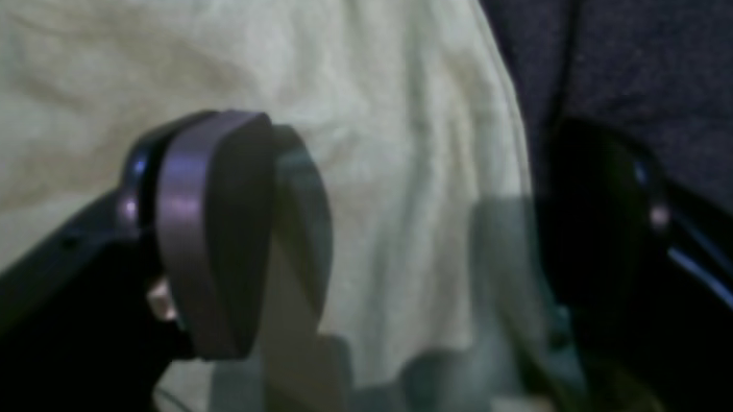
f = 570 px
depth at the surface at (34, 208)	13.3 cm
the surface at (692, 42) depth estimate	11.1 cm
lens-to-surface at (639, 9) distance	11.3 cm
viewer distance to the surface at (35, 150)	13.1 cm
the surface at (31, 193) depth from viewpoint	13.3 cm
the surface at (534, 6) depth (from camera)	11.7 cm
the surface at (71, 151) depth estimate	13.1 cm
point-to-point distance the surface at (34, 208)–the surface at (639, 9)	13.7 cm
